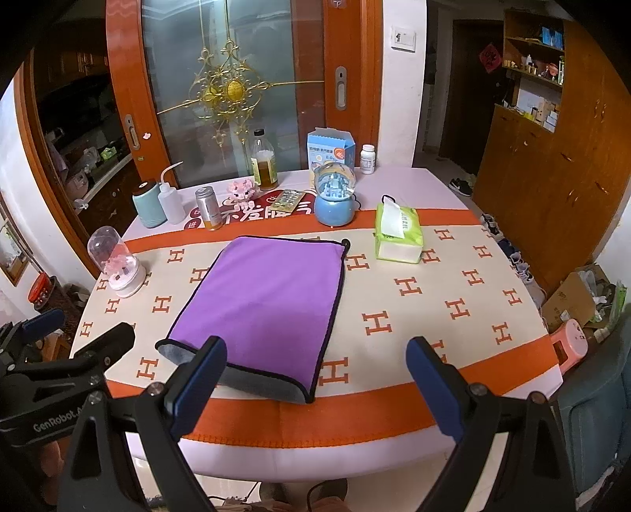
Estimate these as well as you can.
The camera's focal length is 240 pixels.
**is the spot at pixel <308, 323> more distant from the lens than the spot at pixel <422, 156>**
no

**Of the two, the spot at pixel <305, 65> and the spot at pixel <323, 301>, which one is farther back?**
the spot at pixel <305, 65>

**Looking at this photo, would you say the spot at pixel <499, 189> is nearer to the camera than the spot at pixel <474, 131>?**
yes

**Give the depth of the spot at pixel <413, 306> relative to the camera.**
~42.9 cm

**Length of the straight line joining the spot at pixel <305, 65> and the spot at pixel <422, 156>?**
~284.4 cm

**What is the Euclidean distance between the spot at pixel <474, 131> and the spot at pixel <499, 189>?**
~113.6 cm

